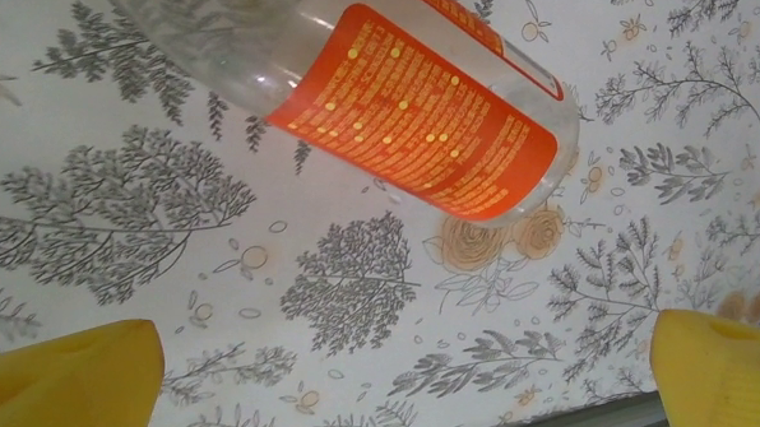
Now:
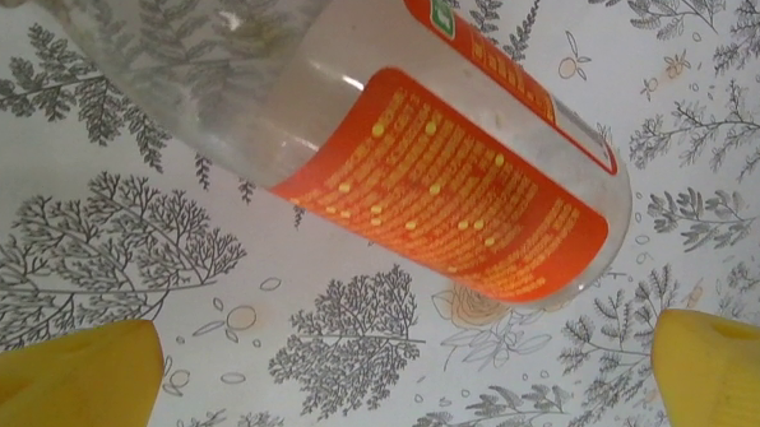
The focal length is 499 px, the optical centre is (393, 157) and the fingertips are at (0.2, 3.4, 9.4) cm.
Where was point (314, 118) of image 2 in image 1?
[302, 55]
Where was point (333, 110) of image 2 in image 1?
[316, 39]
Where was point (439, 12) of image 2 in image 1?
out of view
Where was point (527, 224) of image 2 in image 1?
[485, 137]
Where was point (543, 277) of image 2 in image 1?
[506, 188]
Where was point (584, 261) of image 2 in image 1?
[539, 173]
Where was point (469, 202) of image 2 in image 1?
[433, 116]
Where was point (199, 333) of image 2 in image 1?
[218, 270]
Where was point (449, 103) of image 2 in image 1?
[409, 33]
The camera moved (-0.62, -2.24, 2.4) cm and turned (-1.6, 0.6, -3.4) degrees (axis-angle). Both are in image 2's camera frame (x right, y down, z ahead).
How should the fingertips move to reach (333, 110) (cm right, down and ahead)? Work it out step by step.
Same point in image 1: (316, 39)
Lens distortion: small
Without the rotation = (316, 39) rotated by (1.6, -0.6, 3.4) degrees = (318, 19)
Disparity in y = 19 - 110 = -91 px
Pixels from centre = 19 - 157 = -138 px
Depth = (focal length * move down - pixels from centre * move ahead) / disparity = (499 * (-2.24) - (-138) * 2.4) / (-91) = (-1117.76 - (-331.2)) / (-91) = -786.56 / (-91) = 8.6 cm
Right of the camera = (x - centre x) * depth / focal length = (333 - 393) * 8.6 / 499 = -1.0 cm
Down from the camera = (y - centre y) * depth / focal length = (110 - 157) * 8.6 / 499 = -0.8 cm
Offset = (right, down, depth) - fingertips = (-1.0, -0.8, 8.6) - (0.2, 3.4, 9.4) = (-1.2, -4.2, -0.8) cm
Between the fingers? no
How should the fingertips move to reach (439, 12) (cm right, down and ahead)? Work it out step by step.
Same point in image 1: out of view, so can't triangulate
Depth ~ 9.6 cm
Right of the camera = (x - centre x) * depth / focal length = (439 - 393) * 9.6 / 499 = 0.9 cm
Down from the camera = (y - centre y) * depth / focal length = (12 - 157) * 9.6 / 499 = -2.8 cm
Offset = (right, down, depth) - fingertips = (0.9, -2.8, 9.6) - (0.2, 3.4, 9.4) = (0.7, -6.2, 0.2) cm
Between the fingers? no
